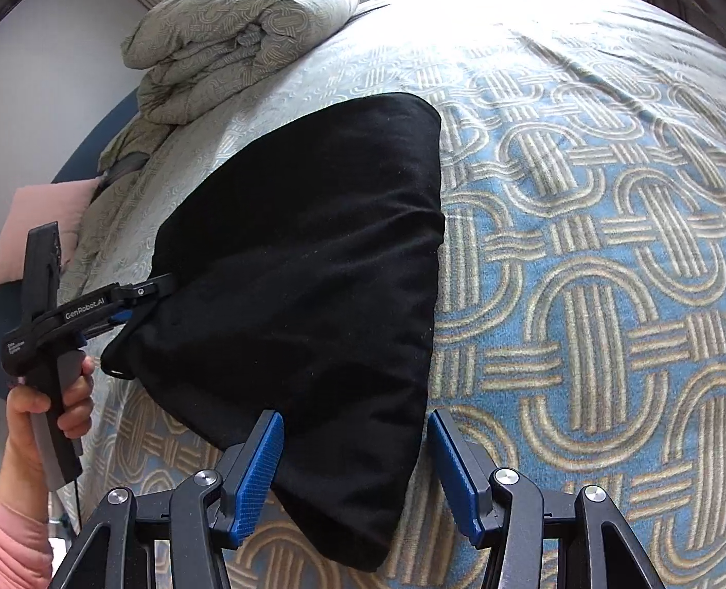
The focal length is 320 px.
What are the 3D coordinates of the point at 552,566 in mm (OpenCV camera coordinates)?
(73, 97, 68)

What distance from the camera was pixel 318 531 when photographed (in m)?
0.106

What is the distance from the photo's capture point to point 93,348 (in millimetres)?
363

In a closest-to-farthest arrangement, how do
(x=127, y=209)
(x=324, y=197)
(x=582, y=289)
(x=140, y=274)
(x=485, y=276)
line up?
(x=582, y=289) → (x=485, y=276) → (x=324, y=197) → (x=140, y=274) → (x=127, y=209)

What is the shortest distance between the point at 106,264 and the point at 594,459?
774mm

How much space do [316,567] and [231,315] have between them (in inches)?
5.77

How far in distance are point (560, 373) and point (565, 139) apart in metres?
0.156

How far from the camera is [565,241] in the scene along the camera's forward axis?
0.133m

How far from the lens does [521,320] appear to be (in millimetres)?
127

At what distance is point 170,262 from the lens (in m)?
0.244

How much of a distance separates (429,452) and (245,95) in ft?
2.525

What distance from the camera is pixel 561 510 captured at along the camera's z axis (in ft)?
0.189

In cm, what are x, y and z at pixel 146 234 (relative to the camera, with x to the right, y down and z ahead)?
(-36.9, -11.5, 44.9)

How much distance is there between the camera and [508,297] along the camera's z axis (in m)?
0.134

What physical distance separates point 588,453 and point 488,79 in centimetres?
30.1

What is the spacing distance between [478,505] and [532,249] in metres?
0.120

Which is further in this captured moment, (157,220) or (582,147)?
(157,220)

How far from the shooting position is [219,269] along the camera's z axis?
216 mm

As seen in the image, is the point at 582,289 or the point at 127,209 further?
the point at 127,209

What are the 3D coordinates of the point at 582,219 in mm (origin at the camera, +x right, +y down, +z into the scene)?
(113, -42, 132)

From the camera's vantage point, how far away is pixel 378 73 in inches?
12.90

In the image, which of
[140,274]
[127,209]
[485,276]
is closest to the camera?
[485,276]
